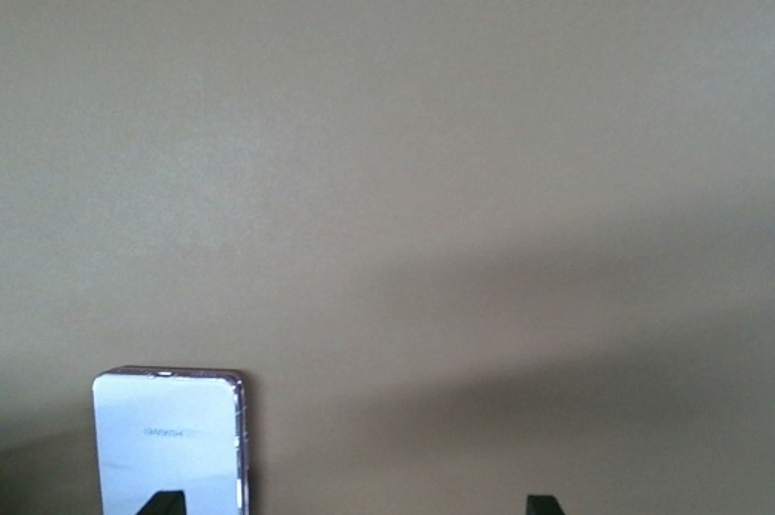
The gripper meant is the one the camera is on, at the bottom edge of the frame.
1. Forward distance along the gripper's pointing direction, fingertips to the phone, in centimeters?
12.3 cm
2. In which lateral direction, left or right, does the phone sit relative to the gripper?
Left
